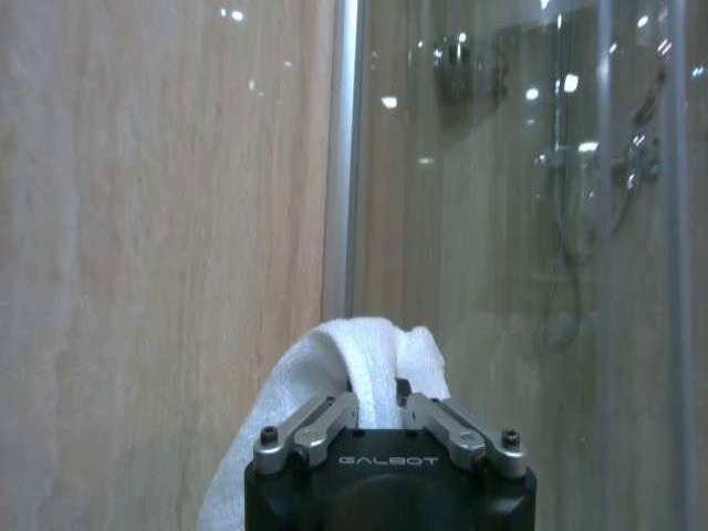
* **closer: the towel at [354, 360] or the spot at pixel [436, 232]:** The towel at [354, 360].
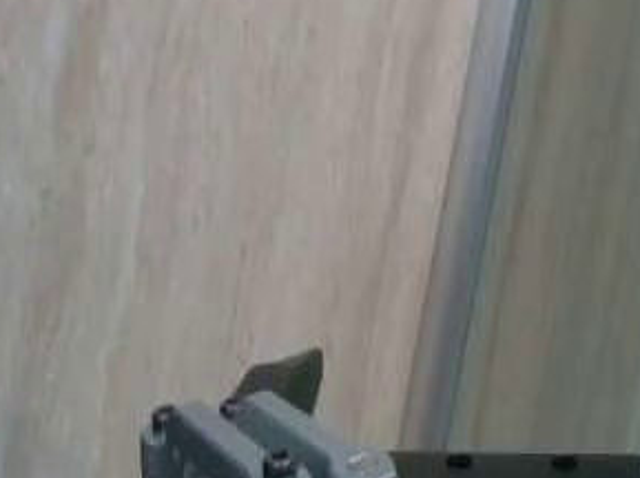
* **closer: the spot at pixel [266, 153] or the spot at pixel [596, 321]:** The spot at pixel [266, 153].
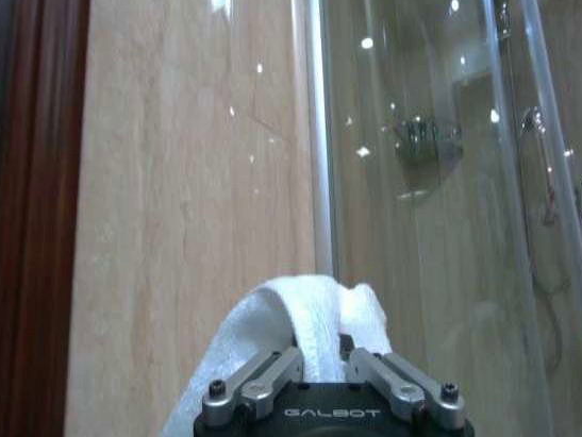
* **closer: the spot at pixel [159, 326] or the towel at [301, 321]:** The towel at [301, 321].
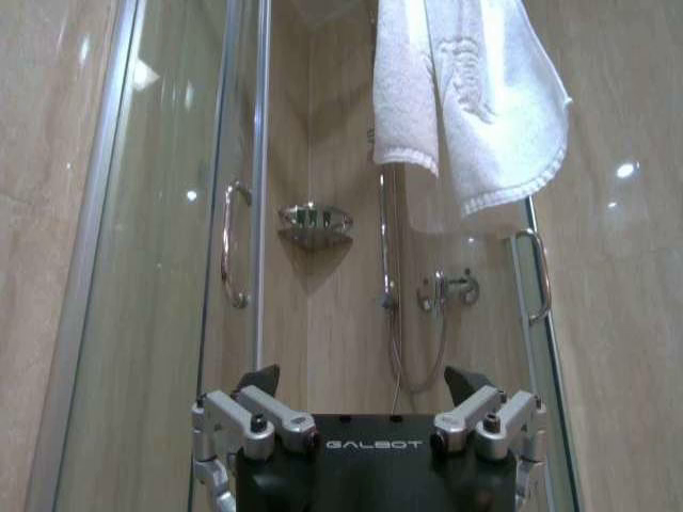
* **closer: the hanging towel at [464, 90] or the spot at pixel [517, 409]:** The spot at pixel [517, 409].
